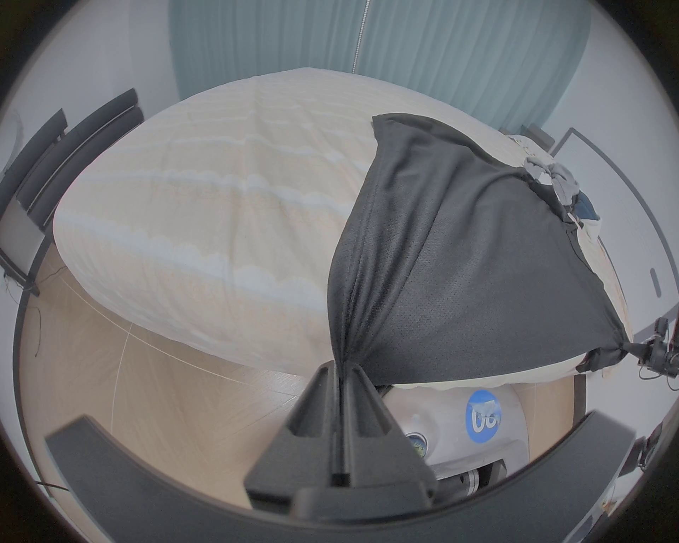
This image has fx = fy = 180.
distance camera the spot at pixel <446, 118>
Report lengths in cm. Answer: 41.6 centimetres
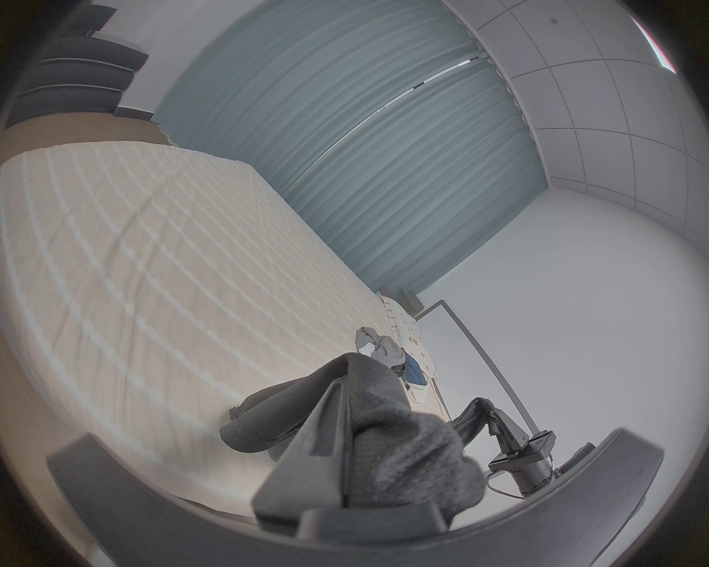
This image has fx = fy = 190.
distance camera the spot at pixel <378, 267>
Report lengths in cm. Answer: 190.2 centimetres
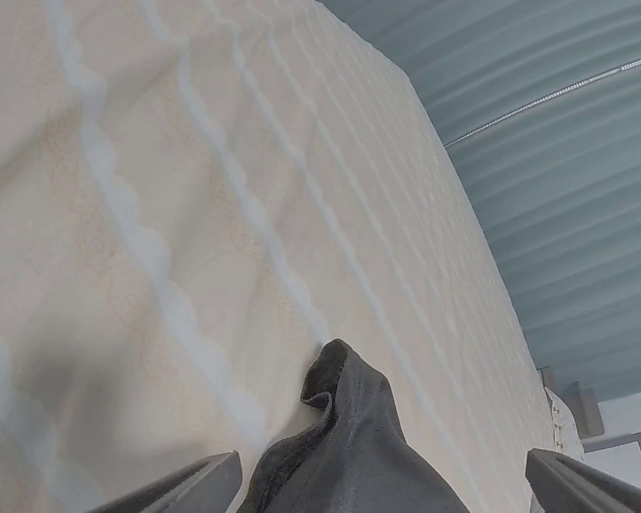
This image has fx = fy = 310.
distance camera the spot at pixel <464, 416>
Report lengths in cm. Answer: 31.0 centimetres
